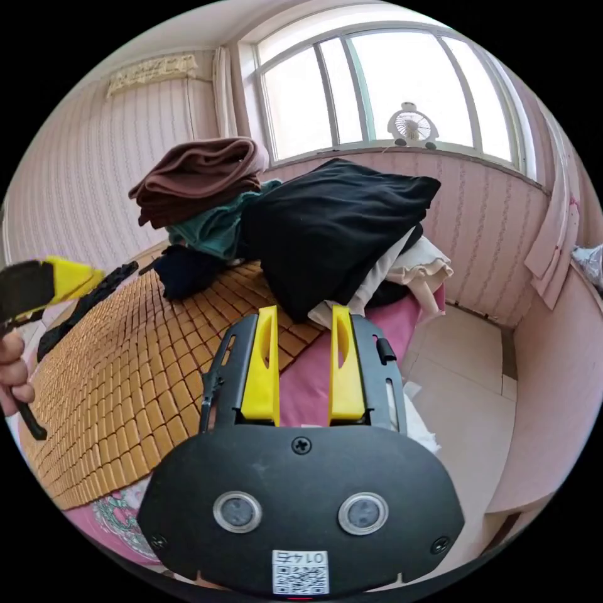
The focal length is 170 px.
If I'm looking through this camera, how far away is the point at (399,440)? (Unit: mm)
42
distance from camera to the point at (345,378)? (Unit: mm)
70
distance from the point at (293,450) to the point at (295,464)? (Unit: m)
0.005
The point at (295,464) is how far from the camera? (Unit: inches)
1.5
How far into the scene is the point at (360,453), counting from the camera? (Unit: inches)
1.6
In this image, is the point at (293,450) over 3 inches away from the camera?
No
